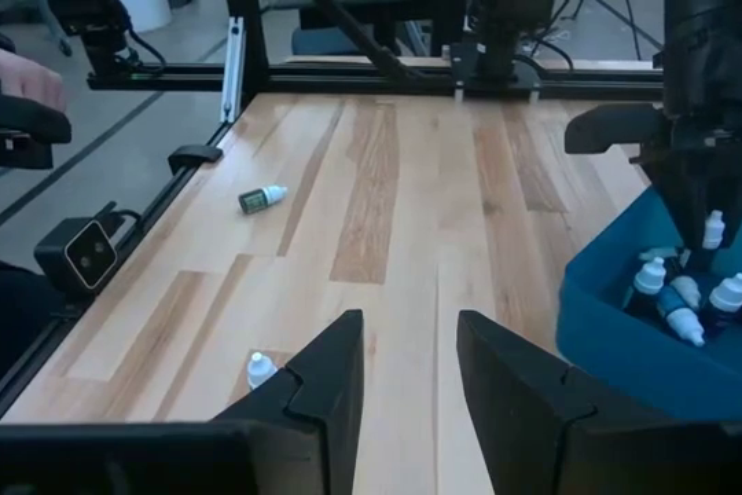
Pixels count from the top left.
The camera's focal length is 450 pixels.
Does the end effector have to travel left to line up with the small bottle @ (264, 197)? Yep.
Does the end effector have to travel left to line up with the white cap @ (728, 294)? Nope.
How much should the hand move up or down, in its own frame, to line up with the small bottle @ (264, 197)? Down: 0.051m.
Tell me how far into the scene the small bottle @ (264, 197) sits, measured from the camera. 0.446m.
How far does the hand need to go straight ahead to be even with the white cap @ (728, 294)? 0.172m.
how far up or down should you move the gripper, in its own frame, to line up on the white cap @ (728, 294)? Down: 0.076m.
